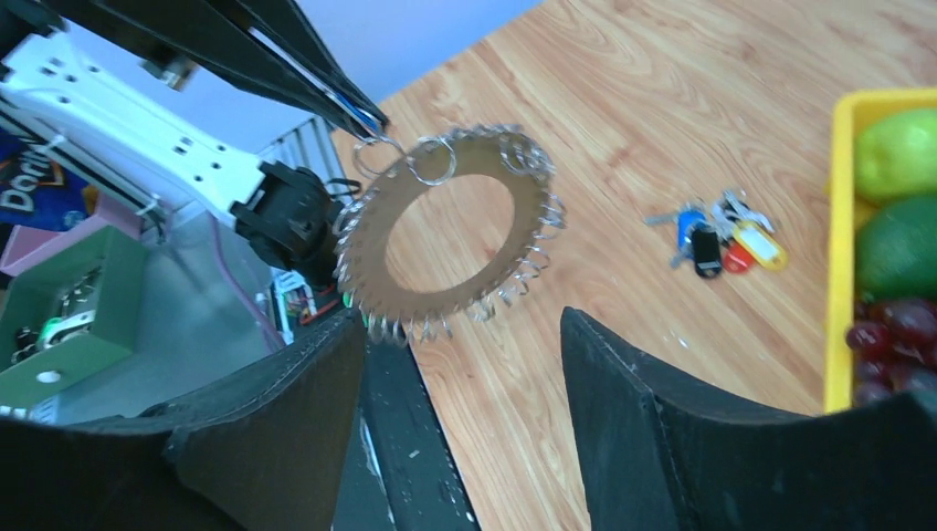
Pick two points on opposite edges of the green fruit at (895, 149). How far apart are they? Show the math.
True size ≈ 6.2 cm
Edges: (895, 115), (895, 199)
Size in pixels = 199 - 115 = 84 px
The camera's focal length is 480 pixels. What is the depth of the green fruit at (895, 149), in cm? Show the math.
Depth = focal length * true size / size in pixels = 480 * 6.2 / 84 = 35.4 cm
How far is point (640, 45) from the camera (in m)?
0.566
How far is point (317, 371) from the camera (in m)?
0.102
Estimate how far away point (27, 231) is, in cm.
68.7
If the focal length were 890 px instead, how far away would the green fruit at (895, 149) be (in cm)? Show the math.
Depth = focal length * true size / size in pixels = 890 * 6.2 / 84 = 65.7 cm
